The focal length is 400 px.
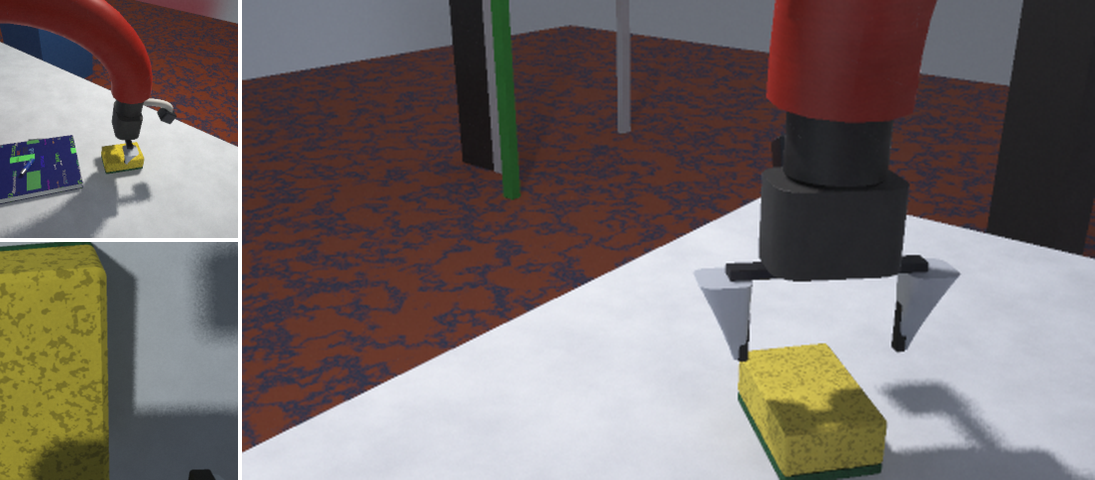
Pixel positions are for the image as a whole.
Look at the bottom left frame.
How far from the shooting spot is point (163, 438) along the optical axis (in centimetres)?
17.6

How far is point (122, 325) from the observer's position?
14.7cm

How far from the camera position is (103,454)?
13.0 centimetres

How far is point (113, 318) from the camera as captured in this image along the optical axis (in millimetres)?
145

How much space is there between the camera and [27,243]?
127mm
